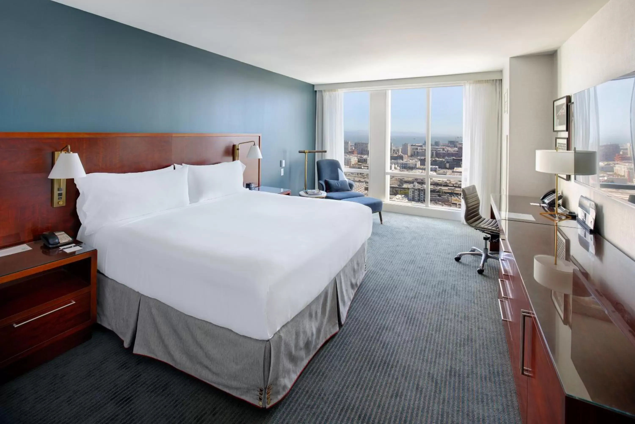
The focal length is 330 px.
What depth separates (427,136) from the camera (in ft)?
20.1

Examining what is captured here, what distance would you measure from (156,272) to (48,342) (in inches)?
34.2

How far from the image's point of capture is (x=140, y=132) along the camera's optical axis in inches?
131

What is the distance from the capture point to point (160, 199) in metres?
3.09

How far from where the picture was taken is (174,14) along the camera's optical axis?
9.53ft

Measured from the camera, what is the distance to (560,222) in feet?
9.41

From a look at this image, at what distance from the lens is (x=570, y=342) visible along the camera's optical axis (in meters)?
1.08

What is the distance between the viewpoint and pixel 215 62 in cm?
429

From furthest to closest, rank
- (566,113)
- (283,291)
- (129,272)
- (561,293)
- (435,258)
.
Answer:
(435,258), (566,113), (129,272), (283,291), (561,293)

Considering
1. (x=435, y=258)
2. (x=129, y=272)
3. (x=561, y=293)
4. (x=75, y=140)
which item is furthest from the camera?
(x=435, y=258)

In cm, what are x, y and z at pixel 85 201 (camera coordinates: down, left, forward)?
(-8, 185, 263)

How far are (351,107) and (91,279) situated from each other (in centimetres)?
565

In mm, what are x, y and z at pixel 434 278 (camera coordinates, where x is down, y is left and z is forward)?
(708, -1249, 3537)

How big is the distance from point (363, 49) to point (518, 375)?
3.62 meters

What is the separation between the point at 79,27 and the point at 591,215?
4.44 meters

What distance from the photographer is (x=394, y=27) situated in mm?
3166

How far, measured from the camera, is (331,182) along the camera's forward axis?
593 cm

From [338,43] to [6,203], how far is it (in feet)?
10.9

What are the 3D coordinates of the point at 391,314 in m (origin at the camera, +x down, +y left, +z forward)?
(0.87, -0.63, 2.82)

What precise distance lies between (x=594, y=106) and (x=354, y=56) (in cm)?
274

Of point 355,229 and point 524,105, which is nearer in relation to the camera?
point 355,229

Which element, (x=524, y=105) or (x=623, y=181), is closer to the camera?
(x=623, y=181)

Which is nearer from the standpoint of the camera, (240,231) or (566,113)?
(240,231)
